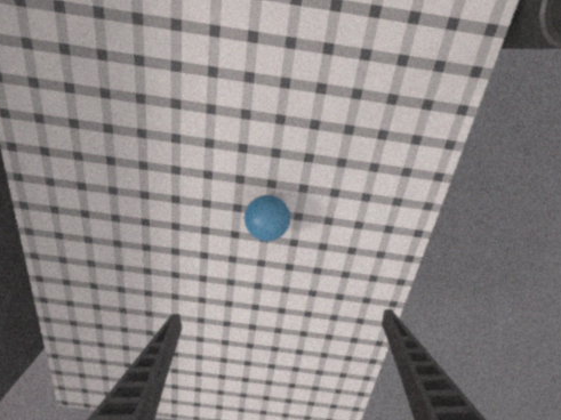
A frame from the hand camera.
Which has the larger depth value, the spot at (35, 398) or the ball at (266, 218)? The spot at (35, 398), it's more distant.
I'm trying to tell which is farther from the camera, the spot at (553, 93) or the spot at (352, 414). The spot at (553, 93) is further.
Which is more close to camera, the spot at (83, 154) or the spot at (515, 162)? It's the spot at (83, 154).
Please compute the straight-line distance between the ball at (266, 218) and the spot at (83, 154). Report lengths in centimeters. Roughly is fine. roughly 28cm
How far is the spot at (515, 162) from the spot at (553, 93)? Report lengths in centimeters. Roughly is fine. Roughly 28cm in a straight line.
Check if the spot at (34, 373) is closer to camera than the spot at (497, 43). no
